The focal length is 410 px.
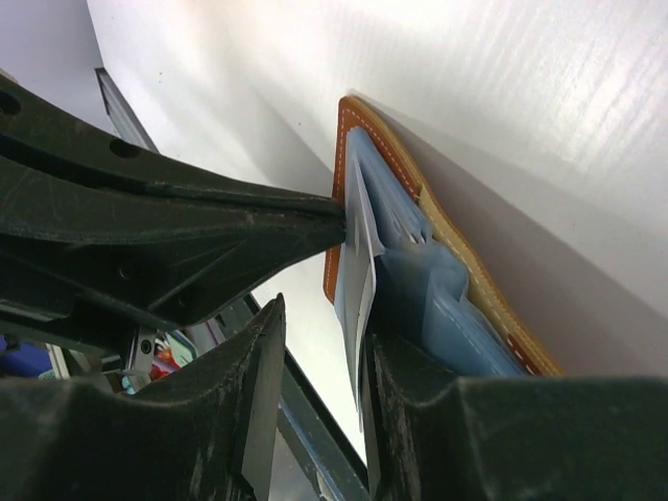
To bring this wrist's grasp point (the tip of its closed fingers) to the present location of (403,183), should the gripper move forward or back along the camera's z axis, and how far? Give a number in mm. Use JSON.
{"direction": "back", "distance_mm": 26}

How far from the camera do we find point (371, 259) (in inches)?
5.05

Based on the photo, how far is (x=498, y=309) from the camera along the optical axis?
0.097 metres

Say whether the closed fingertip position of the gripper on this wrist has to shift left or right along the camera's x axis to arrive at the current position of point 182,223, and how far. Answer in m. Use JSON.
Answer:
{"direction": "left", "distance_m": 0.044}

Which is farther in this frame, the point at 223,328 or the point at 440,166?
the point at 223,328

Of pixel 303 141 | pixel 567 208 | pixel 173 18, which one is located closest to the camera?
pixel 567 208

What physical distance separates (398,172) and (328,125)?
0.047 meters

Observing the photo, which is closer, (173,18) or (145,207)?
(145,207)

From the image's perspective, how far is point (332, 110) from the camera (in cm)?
15.2

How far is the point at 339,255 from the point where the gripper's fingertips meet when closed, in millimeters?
34

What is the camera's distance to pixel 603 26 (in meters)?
0.074

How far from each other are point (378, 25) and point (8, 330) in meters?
0.148

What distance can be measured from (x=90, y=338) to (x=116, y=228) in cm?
5.5

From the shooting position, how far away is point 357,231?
14.3 cm

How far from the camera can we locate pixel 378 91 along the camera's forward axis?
0.421 feet

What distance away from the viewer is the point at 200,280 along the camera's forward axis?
0.167m

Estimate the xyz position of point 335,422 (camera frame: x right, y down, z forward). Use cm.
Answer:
(-0.1, 11.8, 28.4)

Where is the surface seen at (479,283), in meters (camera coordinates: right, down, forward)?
(0.035, 0.008, 0.101)

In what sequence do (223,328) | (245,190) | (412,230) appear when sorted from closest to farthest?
(412,230) < (245,190) < (223,328)

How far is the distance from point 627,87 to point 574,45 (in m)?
0.013

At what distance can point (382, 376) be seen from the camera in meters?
0.079

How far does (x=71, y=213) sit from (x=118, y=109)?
0.500 meters

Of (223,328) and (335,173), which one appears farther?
(223,328)

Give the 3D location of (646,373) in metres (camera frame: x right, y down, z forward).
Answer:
(0.069, 0.027, 0.090)

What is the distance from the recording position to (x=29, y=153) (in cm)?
11.9

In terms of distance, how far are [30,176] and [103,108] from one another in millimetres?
591

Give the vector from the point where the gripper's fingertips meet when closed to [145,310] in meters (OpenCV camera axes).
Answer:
(-0.066, 0.002, 0.004)
